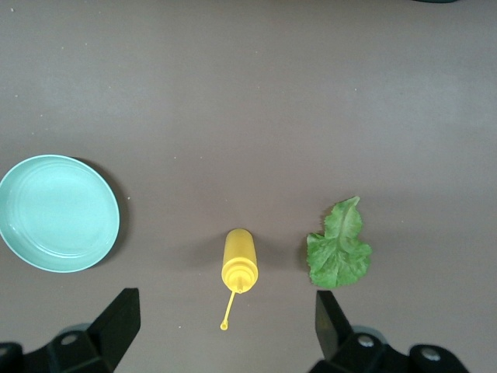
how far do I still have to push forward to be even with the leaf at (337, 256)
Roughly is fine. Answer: 36 cm
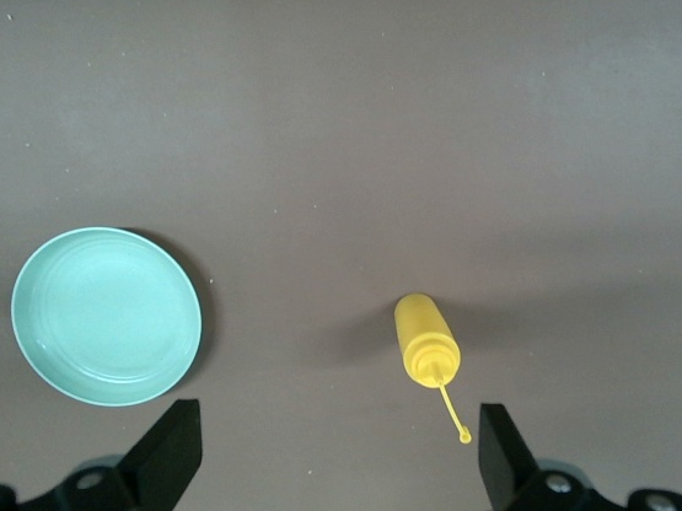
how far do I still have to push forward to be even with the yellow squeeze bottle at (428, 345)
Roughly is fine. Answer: 23 cm
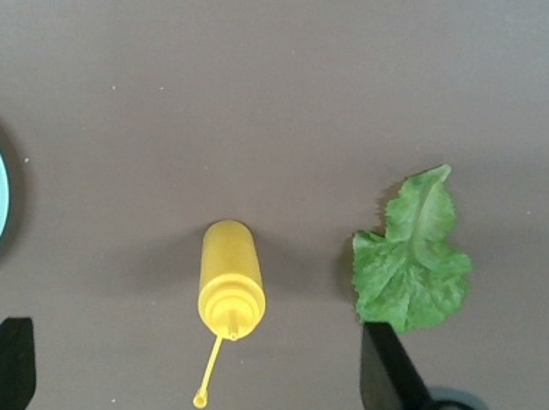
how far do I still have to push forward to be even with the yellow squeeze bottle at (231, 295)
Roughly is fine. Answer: 21 cm
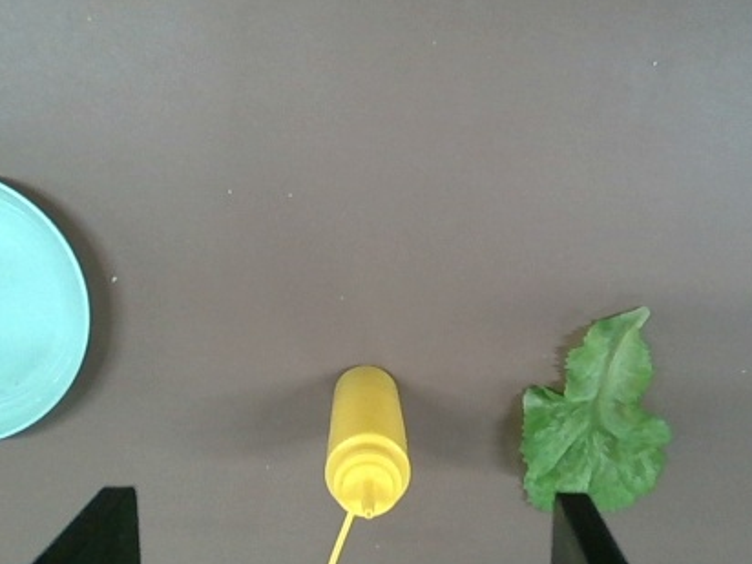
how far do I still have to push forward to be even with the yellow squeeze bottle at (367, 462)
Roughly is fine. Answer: 21 cm
